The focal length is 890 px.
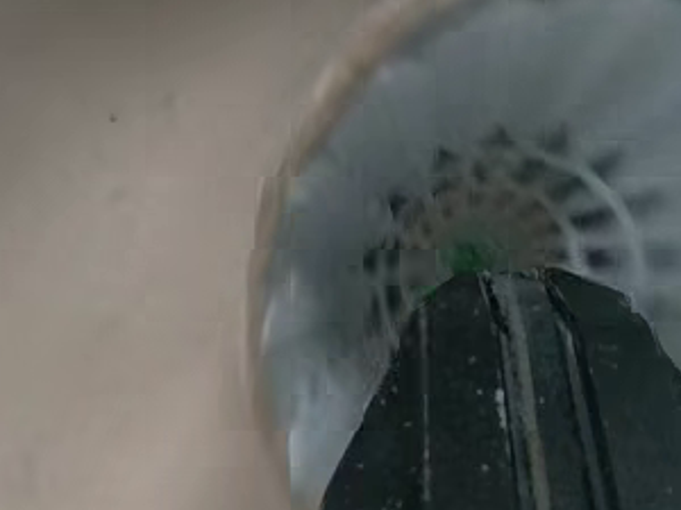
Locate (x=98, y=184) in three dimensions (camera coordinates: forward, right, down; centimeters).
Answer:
(19.7, -5.1, -1.5)

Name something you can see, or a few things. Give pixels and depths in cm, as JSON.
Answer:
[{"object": "shuttlecock", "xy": [663, 123], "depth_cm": 10.5}]

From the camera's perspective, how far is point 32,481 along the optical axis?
17.9 cm

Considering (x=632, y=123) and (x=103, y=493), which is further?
(x=103, y=493)

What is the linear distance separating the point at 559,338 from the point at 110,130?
14.8 centimetres

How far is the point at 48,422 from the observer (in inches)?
7.21

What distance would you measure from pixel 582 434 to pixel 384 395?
0.02m

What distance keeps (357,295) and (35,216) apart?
0.328ft

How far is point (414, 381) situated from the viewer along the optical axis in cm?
7.1

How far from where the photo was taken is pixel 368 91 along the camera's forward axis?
0.10m

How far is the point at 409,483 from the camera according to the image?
0.06 metres

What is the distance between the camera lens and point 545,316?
7.6 cm

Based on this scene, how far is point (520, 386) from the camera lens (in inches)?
2.70

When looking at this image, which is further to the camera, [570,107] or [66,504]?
[66,504]

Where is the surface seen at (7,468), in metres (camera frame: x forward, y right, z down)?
(0.179, -0.063, 0.040)

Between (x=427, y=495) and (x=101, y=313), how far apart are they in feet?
0.47

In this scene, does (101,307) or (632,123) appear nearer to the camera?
(632,123)

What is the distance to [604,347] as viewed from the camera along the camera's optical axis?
0.235 feet
